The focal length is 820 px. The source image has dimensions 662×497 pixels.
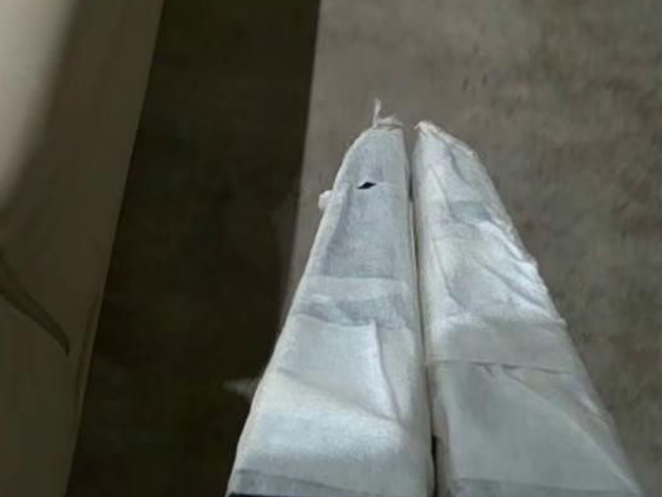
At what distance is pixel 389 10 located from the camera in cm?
83.1

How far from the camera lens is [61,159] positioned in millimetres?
355

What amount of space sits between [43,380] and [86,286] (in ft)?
0.262

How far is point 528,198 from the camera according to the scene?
0.777 m

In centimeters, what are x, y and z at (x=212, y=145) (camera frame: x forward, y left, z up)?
(76.5, 11.2, 9.7)

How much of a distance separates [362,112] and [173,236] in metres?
0.213

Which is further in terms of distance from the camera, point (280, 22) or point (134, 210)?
point (280, 22)

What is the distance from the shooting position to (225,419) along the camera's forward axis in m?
0.687

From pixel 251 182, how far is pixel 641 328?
0.379 metres

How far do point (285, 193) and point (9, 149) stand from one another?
0.452m

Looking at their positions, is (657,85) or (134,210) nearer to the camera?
(134,210)

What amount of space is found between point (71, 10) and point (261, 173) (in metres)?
0.424

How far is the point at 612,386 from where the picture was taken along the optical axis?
28.73 inches

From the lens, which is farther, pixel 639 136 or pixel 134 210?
pixel 639 136

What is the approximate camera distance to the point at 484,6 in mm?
843

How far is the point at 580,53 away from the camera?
83.5 centimetres

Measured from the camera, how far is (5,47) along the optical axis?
31.8 centimetres

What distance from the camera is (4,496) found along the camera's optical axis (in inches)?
14.61

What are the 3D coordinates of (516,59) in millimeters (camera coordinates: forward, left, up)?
(827, -188, 193)

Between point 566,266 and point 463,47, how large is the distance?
0.246 meters

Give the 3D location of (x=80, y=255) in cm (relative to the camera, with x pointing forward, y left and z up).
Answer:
(45.3, 13.9, -0.4)
